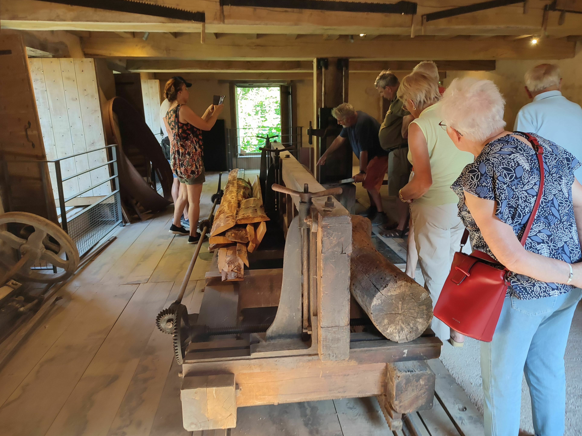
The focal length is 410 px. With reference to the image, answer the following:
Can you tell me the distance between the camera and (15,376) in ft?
7.13

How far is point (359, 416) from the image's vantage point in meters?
1.82

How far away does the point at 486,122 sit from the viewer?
4.18 feet

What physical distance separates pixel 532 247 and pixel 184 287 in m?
1.59

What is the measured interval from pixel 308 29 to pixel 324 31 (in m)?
0.16

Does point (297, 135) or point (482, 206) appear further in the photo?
point (297, 135)

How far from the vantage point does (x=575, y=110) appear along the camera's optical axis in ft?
7.92

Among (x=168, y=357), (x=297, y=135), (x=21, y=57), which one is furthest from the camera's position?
(x=297, y=135)

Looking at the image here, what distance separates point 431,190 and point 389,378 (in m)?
0.99

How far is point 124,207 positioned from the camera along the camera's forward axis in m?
5.10

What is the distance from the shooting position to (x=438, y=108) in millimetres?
1475

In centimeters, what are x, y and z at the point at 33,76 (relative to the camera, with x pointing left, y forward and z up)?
(282, 453, 156)

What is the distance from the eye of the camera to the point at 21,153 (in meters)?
3.30

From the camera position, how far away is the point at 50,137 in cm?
476

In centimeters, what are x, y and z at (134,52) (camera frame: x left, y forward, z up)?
(183, 483, 194)

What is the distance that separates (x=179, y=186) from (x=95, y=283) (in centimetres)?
150

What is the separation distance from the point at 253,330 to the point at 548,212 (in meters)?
1.32

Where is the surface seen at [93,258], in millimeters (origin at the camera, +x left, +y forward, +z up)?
(1833, 3842, -376)

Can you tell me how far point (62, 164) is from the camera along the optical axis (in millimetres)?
4816

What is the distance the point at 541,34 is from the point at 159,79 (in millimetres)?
7518

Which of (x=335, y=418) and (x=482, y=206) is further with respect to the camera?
(x=335, y=418)

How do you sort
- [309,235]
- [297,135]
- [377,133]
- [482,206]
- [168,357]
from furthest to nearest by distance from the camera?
[297,135] → [377,133] → [168,357] → [309,235] → [482,206]

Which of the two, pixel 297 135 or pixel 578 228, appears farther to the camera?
pixel 297 135
